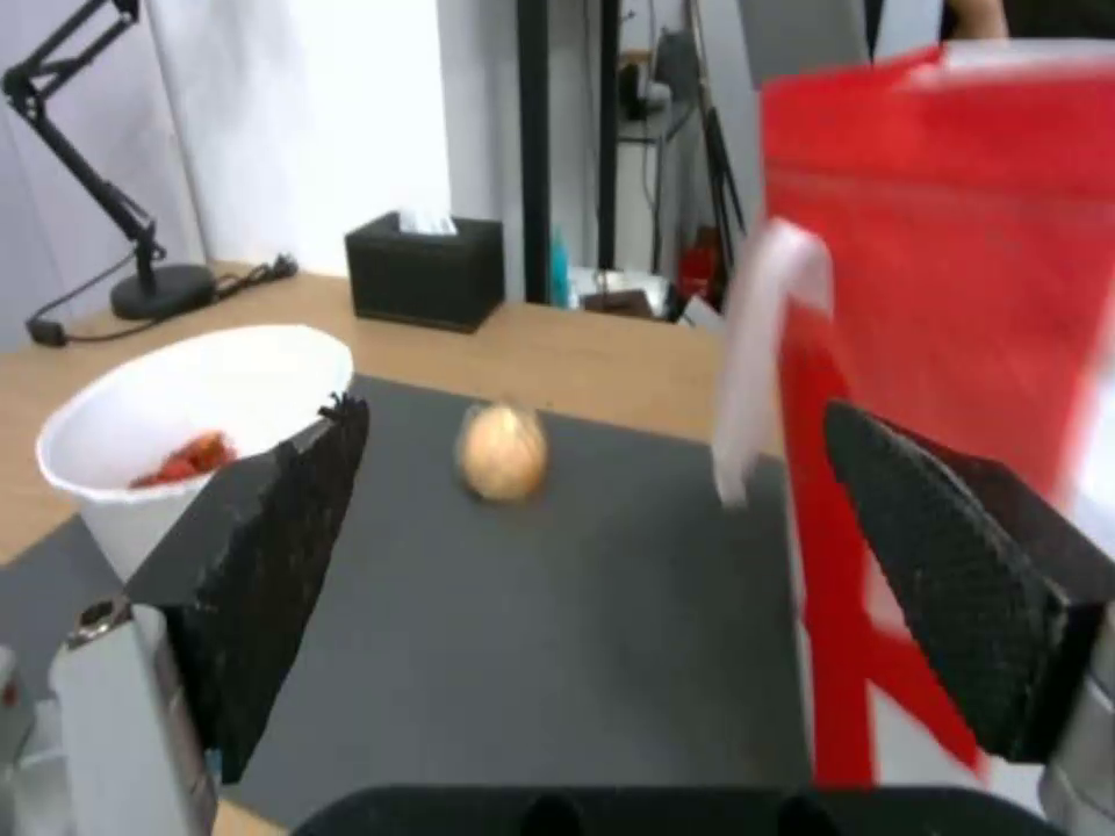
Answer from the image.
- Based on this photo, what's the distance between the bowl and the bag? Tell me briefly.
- Around 61.4 cm, point to point.
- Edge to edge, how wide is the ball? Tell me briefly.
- 8.4 cm or so.
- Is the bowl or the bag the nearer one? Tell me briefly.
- Looks like the bag.
